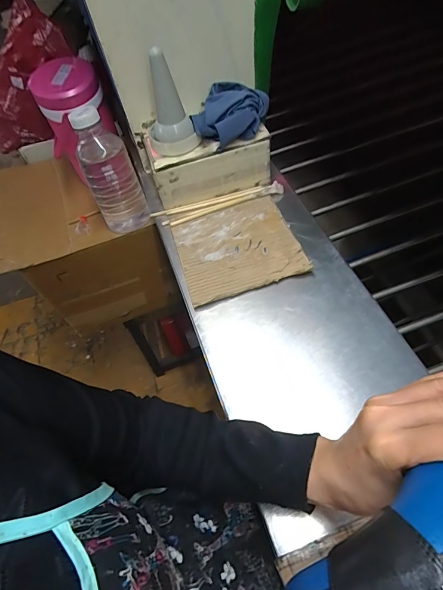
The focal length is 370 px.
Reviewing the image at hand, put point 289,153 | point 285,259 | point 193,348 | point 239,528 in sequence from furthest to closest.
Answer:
point 193,348, point 289,153, point 285,259, point 239,528

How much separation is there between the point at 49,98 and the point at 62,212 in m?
0.292

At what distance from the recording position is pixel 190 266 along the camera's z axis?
1.813 feet

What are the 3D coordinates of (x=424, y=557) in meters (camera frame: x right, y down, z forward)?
(0.090, 0.117, 0.163)

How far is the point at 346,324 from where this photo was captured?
47.4 centimetres

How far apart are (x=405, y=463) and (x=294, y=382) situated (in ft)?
0.754

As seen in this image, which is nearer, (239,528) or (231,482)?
(231,482)

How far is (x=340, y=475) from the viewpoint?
0.824 feet

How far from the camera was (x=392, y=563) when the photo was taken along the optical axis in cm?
16.8

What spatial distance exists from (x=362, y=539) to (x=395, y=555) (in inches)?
0.72

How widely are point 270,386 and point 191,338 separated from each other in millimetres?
828

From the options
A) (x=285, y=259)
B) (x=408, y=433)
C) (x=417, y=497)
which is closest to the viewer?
(x=417, y=497)

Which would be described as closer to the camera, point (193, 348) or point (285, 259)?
point (285, 259)

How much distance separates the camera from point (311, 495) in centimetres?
27.0

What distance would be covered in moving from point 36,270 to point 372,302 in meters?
0.625

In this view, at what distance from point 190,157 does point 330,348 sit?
0.362 meters

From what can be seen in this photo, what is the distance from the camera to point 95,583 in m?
0.177

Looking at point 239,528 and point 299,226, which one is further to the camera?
point 299,226

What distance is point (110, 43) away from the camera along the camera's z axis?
53.5 cm

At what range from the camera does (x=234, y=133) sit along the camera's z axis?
1.843ft

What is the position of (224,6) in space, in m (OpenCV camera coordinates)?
(0.004, -0.446, 0.566)

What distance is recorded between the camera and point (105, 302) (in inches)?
34.78

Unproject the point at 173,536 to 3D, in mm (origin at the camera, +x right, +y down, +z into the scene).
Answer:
(-46, 231, 352)
